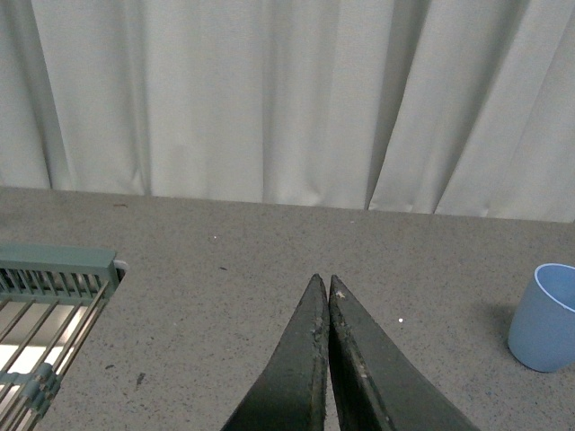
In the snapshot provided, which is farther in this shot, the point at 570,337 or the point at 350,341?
the point at 570,337

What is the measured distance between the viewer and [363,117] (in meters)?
0.568

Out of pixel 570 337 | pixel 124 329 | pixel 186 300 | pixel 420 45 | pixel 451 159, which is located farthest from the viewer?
pixel 451 159

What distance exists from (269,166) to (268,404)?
596 millimetres

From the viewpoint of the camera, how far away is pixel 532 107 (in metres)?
0.561

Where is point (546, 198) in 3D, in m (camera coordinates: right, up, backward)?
(0.476, 0.040, -0.650)

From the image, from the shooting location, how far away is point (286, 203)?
0.674 m

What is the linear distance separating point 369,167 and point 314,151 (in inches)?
3.97

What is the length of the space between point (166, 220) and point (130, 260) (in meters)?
0.108

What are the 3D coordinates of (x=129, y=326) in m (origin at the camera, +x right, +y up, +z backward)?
(-0.184, -0.124, -0.418)

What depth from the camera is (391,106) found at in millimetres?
574

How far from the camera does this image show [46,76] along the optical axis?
568 millimetres

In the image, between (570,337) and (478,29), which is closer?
(570,337)

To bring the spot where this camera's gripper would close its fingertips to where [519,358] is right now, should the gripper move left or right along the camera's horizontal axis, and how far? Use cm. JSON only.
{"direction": "right", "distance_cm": 25.8}

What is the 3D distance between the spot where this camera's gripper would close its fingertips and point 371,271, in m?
0.442

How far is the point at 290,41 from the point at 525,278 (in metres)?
0.497

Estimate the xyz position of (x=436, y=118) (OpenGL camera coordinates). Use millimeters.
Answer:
(237, 164, -567)

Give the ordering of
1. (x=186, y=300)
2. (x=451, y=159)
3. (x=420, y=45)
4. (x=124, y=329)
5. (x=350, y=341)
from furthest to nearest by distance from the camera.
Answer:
(x=451, y=159) > (x=420, y=45) > (x=186, y=300) > (x=124, y=329) > (x=350, y=341)

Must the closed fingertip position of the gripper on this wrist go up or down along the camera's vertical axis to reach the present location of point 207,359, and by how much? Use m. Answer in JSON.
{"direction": "down", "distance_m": 0.132}

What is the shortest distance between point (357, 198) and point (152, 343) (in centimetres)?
41.8

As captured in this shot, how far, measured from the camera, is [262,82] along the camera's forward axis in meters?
0.543

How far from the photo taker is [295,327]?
7.7 cm

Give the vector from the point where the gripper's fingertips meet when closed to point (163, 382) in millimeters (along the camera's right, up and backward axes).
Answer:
(-135, -146, -260)

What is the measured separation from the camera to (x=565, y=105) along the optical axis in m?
0.558

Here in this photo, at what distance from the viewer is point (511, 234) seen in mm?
630

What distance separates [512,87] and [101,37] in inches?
24.20

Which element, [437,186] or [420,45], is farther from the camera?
[437,186]
